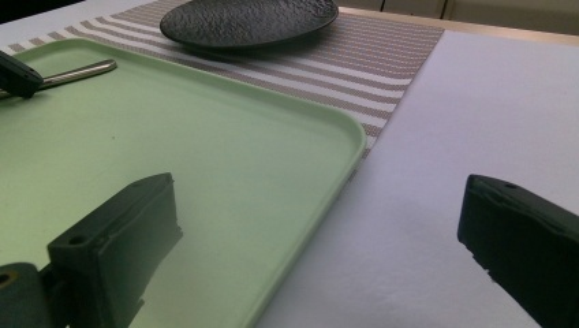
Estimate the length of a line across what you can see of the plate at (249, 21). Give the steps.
Actual size ~ 18.7 cm
Edges: (160, 24), (327, 24)
Size in the image = 327 - 160 = 167 px
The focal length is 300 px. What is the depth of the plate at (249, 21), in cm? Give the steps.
Depth = focal length * actual size / size in the image = 300 * 18.7 / 167 = 33.6 cm
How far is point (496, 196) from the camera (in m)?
0.079
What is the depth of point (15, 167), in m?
0.195
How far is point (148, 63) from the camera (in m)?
0.289
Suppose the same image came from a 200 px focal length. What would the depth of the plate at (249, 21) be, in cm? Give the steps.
Depth = focal length * actual size / size in the image = 200 * 18.7 / 167 = 22.4 cm
